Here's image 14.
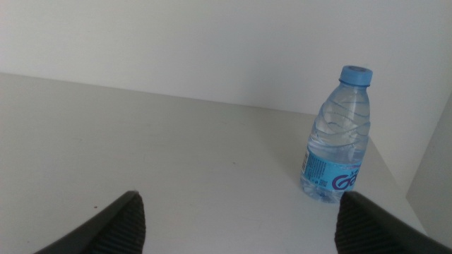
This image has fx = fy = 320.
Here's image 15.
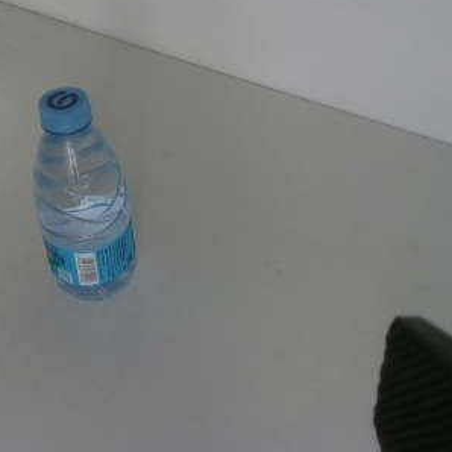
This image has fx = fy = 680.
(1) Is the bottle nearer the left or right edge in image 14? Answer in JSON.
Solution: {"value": "right"}
